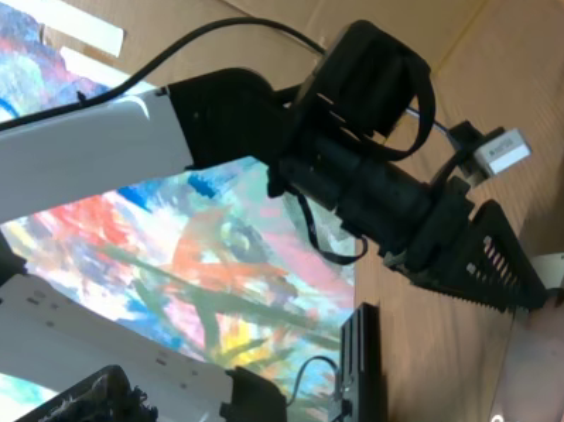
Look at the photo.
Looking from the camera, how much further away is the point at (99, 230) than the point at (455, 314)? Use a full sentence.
How much farther the point at (99, 230) is than the point at (455, 314) from the camera: 71.0 cm.
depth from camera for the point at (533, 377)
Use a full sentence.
The distance between the lens and the point at (533, 377) is 29.4 cm.
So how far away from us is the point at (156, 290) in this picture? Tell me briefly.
The camera depth at the point at (156, 290) is 123.0 cm.
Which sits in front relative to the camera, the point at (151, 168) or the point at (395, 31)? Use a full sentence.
When the point at (151, 168) and the point at (395, 31) are compared by distance to the camera, the closer is the point at (151, 168).
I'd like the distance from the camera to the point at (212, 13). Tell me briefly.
The camera depth at the point at (212, 13) is 78.4 cm.
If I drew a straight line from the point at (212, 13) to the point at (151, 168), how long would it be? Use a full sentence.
The segment joining the point at (212, 13) and the point at (151, 168) has a length of 56.4 cm.
